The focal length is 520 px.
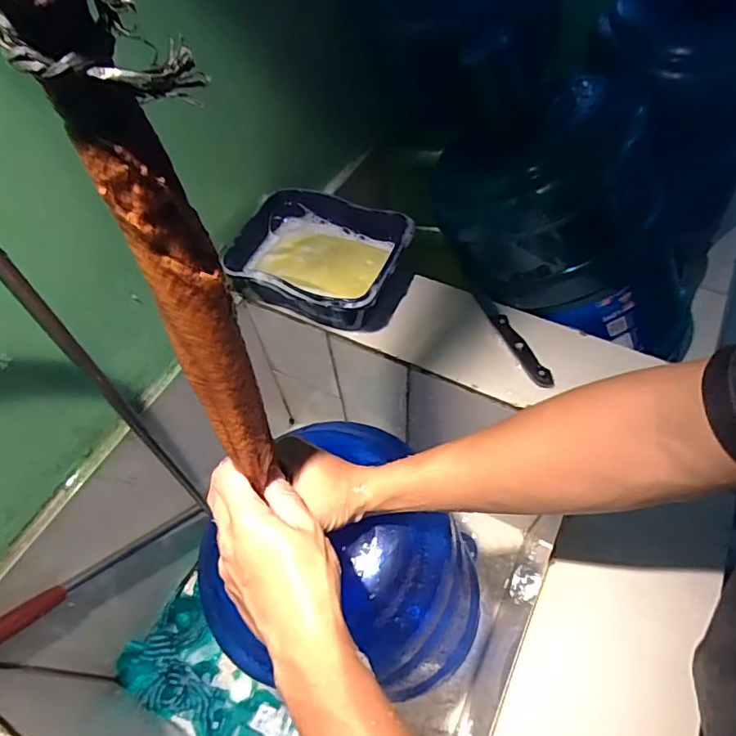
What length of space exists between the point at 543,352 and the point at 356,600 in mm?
347

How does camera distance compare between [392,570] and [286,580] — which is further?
[392,570]

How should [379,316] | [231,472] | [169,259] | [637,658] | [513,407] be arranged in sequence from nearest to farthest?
[169,259] < [231,472] < [637,658] < [513,407] < [379,316]

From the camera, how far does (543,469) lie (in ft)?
1.14

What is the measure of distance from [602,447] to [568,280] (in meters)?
0.33

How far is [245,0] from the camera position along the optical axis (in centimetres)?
63.0

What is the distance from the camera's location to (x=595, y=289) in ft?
2.02

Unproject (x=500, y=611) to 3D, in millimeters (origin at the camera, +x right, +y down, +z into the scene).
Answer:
(205, 375, 793)

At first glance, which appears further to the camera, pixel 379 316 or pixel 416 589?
pixel 379 316

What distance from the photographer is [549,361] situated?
0.60m

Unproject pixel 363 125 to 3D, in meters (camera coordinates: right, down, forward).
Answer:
(-0.007, -0.368, 0.781)

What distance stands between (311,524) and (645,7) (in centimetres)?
80.3

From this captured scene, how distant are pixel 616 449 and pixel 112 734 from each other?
2.594ft

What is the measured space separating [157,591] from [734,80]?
1079mm

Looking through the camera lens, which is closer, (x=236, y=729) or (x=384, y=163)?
(x=236, y=729)

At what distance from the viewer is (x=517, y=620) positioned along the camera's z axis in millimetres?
779

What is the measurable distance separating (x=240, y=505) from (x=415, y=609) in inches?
8.17

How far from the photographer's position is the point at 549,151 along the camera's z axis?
553 mm

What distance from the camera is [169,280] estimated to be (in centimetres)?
23.8

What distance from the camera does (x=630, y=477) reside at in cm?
32.3

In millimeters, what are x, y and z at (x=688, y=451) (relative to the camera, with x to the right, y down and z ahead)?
(187, 49, 300)

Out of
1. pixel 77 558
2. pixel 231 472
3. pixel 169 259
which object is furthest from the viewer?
pixel 77 558

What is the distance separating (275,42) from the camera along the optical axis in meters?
0.68
